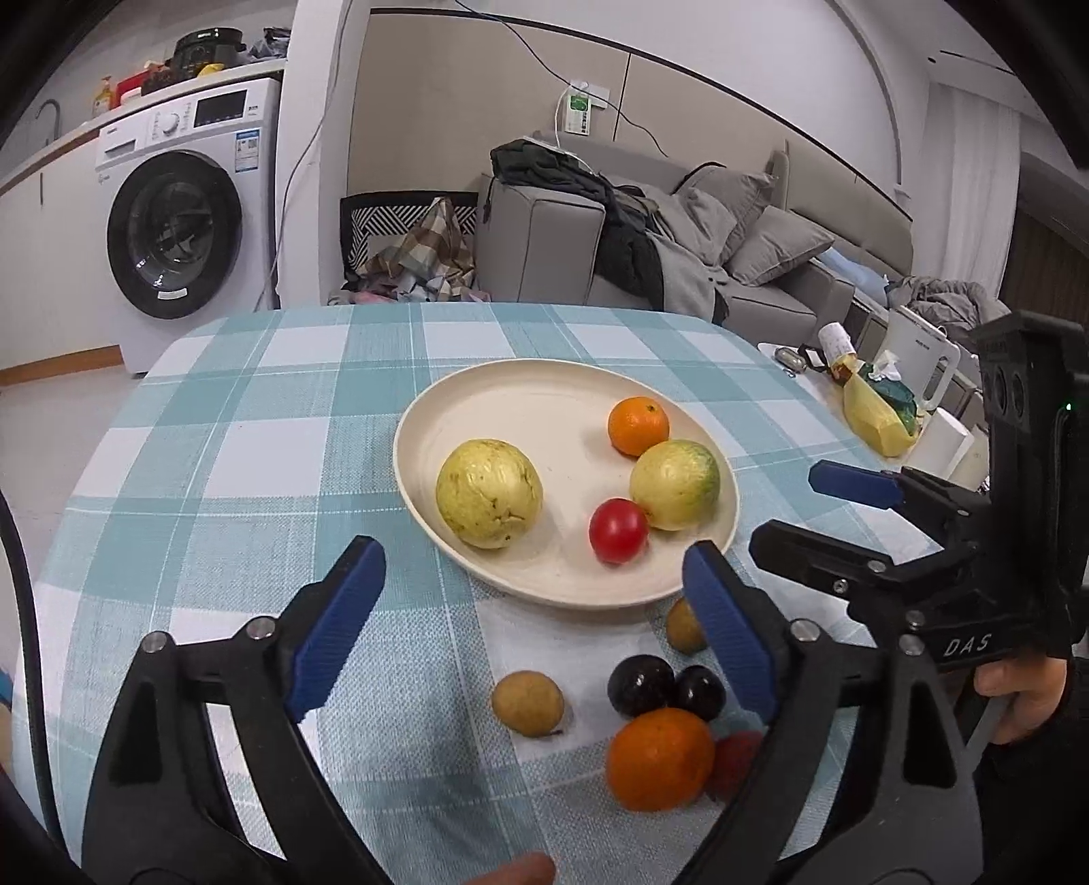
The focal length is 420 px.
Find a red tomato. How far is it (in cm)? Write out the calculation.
Position in the image: (618, 523)
Endpoints: (618, 498), (618, 564)
Apparent span = 564 − 498 = 66 px
Real span ≈ 3.1 cm
Distance = focal length × real span ÷ apparent span = 420 × 3.1 ÷ 66 = 19.7 cm
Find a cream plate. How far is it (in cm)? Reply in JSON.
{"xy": [550, 407], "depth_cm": 29.3}
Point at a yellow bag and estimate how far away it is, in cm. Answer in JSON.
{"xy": [871, 416], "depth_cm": 50.5}
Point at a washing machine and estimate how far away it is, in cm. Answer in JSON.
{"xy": [217, 216], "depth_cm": 72.6}
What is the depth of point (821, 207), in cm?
161.0
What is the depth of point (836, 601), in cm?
19.0
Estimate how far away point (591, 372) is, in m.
0.306
